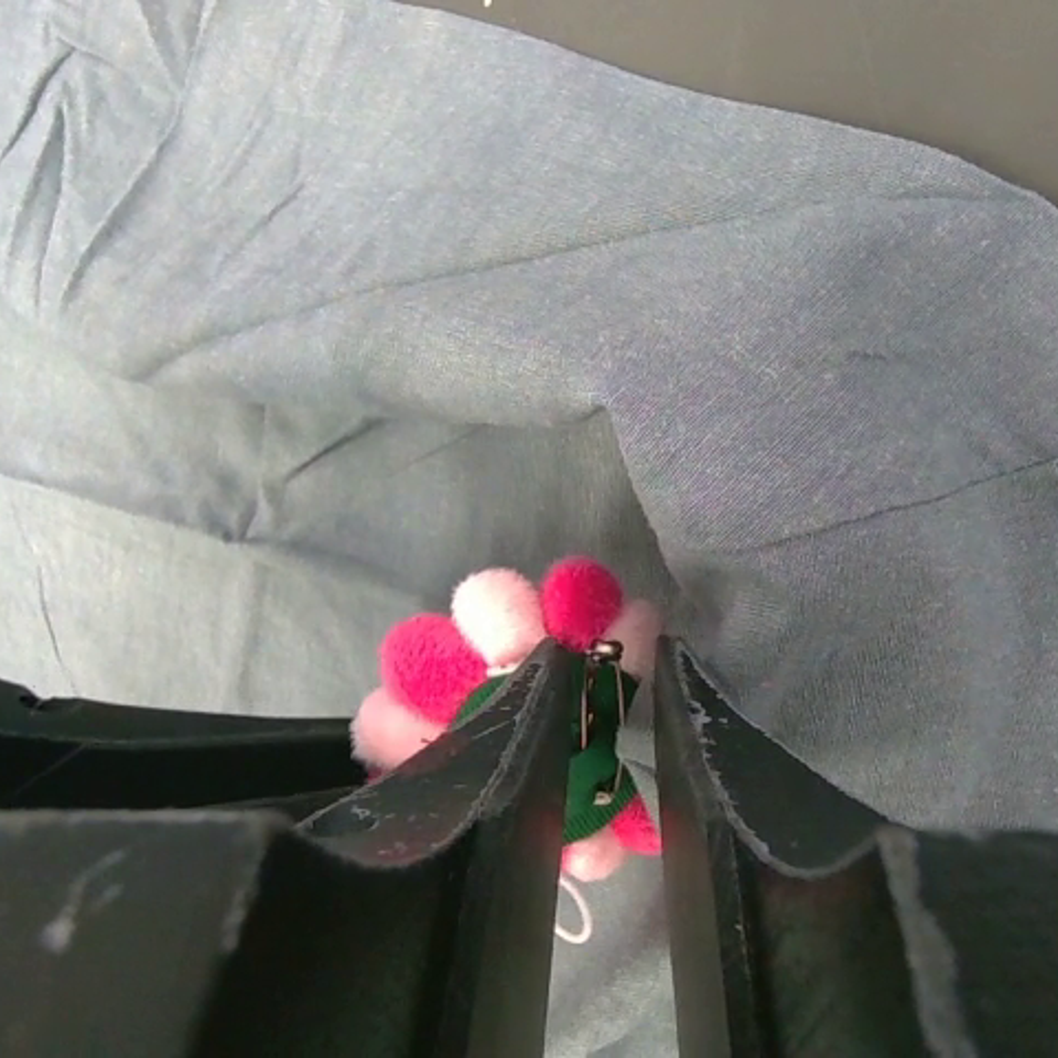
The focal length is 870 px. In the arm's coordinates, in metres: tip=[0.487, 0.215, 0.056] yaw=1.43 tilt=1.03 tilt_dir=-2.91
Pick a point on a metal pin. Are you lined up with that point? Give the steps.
Metal pin: at (600, 688)
Going straight down, the gripper lands at: (616, 652)
Offset right in the picture ≈ -0.003 m
Offset up in the picture ≈ -0.007 m
Picture right, in the arm's axes = (cos(yaw), sin(yaw)) = (cos(1.43), sin(1.43)) = (0.140, 0.990)
Picture up, in the arm's axes = (-sin(yaw), cos(yaw)) = (-0.990, 0.140)
Move = offset right * picture right + offset up * picture up = -0.003 * (0.140, 0.990) + (-0.007) * (-0.990, 0.140) = (0.007, -0.004) m
Goal = tip + move = (0.487, 0.215) + (0.007, -0.004) = (0.494, 0.211) m
Length of the move = sqrt(0.007^2 + (-0.004)^2) = 0.008 m
Lined up (within 0.02 m)? 0.008 < 0.02, so yes
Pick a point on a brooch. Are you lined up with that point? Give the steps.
Brooch: at (488, 629)
Going straight down, the gripper lands at: (616, 652)
Offset right in the picture ≈ -0.019 m
Offset up in the picture ≈ 0.004 m
Picture right, in the arm's axes = (cos(yaw), sin(yaw)) = (cos(1.43), sin(1.43)) = (0.140, 0.990)
Picture up, in the arm's axes = (-sin(yaw), cos(yaw)) = (-0.990, 0.140)
Move = offset right * picture right + offset up * picture up = -0.019 * (0.140, 0.990) + 0.004 * (-0.990, 0.140) = (-0.007, -0.018) m
Goal = tip + move = (0.487, 0.215) + (-0.007, -0.018) = (0.480, 0.197) m
Length of the move = sqrt((-0.007)^2 + (-0.018)^2) = 0.019 m
Lined up (within 0.02 m)? 0.019 < 0.02, so yes
